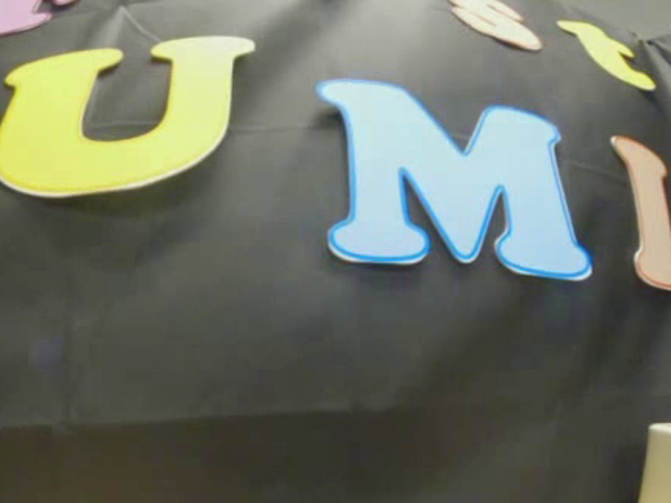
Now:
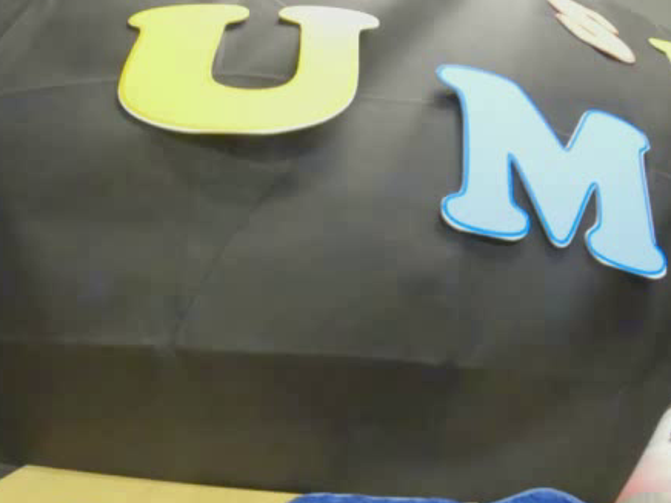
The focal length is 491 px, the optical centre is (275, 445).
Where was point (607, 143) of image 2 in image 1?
[511, 141]
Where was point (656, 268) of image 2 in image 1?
[579, 268]
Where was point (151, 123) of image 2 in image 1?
[23, 191]
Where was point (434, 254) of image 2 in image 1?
[326, 291]
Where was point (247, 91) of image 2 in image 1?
[116, 143]
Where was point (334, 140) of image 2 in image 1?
[213, 182]
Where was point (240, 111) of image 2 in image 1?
[109, 166]
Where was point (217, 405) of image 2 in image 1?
[121, 474]
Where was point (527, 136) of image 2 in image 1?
[420, 146]
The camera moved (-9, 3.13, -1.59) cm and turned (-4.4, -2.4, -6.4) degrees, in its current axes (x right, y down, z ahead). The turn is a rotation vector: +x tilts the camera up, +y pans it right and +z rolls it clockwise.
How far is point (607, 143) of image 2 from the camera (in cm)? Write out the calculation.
Match in image 1: (511, 141)
Lens distortion: too large to triangulate
Depth ≈ 47.5 cm
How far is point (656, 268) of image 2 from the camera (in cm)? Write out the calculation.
Match in image 1: (579, 268)
Lens distortion: too large to triangulate
Depth ≈ 52.1 cm
